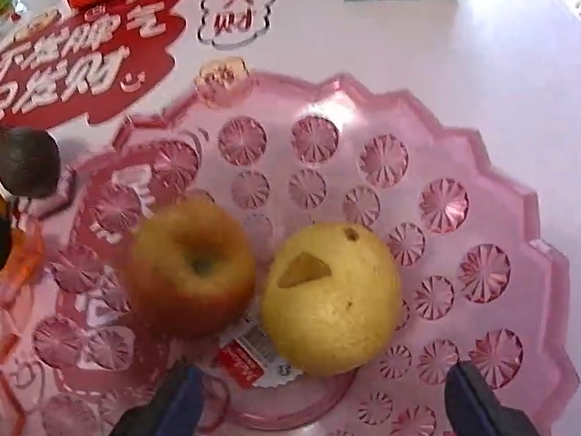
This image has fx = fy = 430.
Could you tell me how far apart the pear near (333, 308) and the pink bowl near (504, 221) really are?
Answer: 93 mm
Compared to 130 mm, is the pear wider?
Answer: no
